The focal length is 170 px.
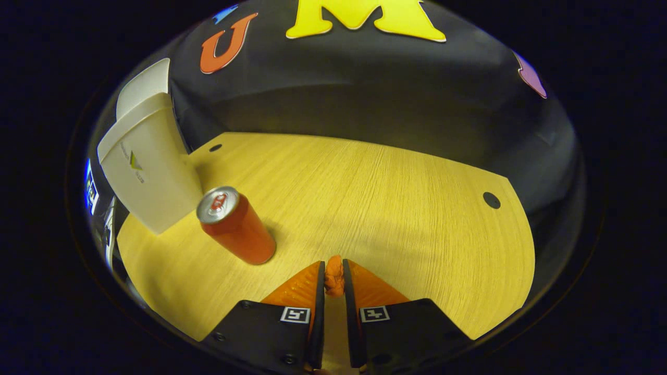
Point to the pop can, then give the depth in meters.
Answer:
(236, 225), 0.139 meters

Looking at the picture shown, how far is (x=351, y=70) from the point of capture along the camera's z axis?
0.866ft

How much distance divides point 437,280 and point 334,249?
158mm

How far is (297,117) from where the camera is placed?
42.9cm

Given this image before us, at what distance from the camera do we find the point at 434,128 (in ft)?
1.047

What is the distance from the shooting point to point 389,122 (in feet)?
1.170

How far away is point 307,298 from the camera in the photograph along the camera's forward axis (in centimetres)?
7.8

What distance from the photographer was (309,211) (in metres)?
0.271

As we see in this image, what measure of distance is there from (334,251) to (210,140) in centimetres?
72.3

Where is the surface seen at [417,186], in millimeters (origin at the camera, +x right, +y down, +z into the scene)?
(165, -14, 304)

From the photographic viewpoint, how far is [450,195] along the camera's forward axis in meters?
0.280

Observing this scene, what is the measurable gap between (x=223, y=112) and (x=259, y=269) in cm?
59.8

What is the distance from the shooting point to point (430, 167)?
1.143 feet

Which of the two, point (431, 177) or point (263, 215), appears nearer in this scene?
point (263, 215)

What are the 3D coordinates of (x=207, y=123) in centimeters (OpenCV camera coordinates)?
(-50.6, -30.9, 45.9)

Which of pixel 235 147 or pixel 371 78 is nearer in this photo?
pixel 371 78

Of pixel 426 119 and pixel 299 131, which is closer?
pixel 426 119

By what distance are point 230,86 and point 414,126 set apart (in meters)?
0.576
